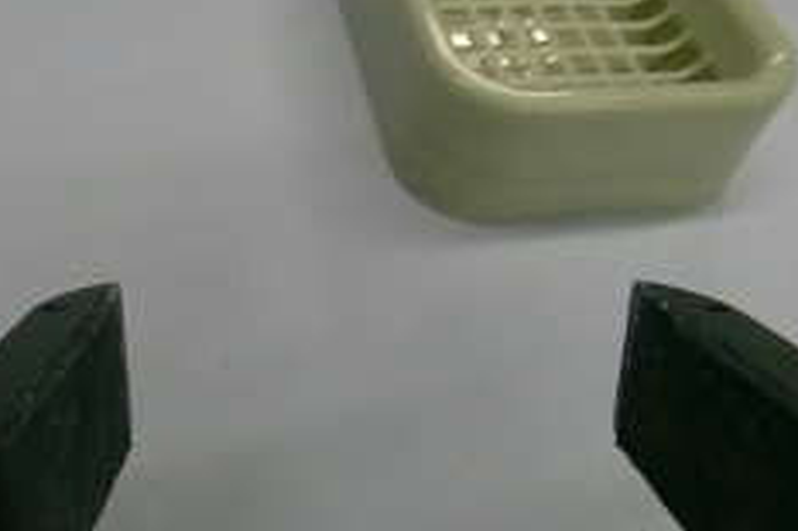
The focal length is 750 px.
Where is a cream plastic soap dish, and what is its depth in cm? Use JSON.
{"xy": [577, 56], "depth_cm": 17.8}
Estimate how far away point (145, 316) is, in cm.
14.8
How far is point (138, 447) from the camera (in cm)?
13.3
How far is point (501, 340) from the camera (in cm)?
15.0
